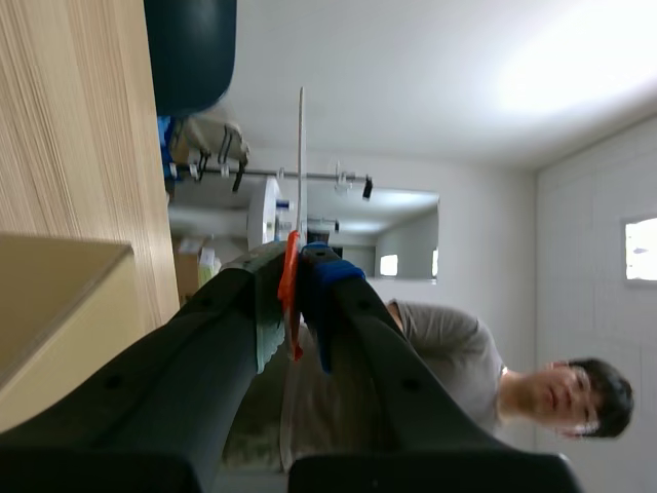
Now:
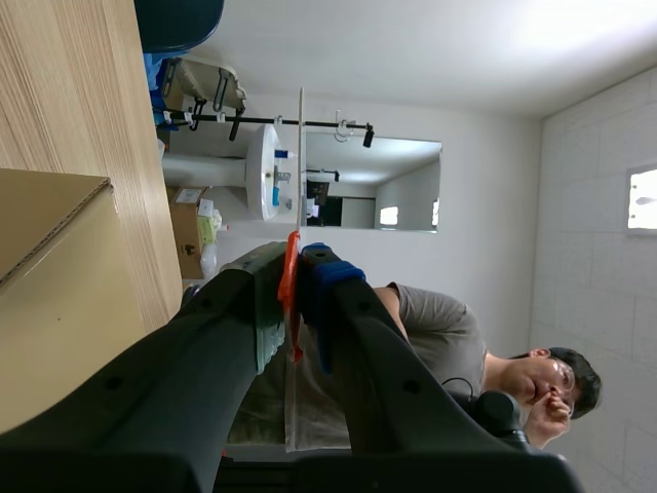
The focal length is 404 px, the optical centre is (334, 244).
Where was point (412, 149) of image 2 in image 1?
[410, 200]
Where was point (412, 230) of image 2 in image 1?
[412, 279]
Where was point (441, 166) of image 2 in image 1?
[440, 217]
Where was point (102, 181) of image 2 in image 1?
[123, 247]
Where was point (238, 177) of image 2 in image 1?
[240, 226]
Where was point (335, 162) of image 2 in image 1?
[335, 213]
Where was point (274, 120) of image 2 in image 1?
[276, 173]
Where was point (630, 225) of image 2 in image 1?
[629, 275]
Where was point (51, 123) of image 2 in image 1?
[72, 187]
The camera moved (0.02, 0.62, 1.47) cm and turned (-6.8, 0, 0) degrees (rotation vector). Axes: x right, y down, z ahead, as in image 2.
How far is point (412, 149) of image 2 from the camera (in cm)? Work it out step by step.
Same point in image 1: (410, 200)
Lens distortion: small
Corrected for the turn = (410, 200) rotated by (6.8, 0, 0) degrees = (412, 151)
Shift in y = 151 - 149 = 2 px, too small to triangulate
Depth ≈ 231.8 cm
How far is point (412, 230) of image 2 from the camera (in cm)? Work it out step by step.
Same point in image 1: (412, 279)
Lens distortion: small
Corrected for the turn = (412, 279) rotated by (6.8, 0, 0) degrees = (412, 231)
Shift in y = 231 - 230 = 1 px, too small to triangulate
Depth ≈ 241.2 cm
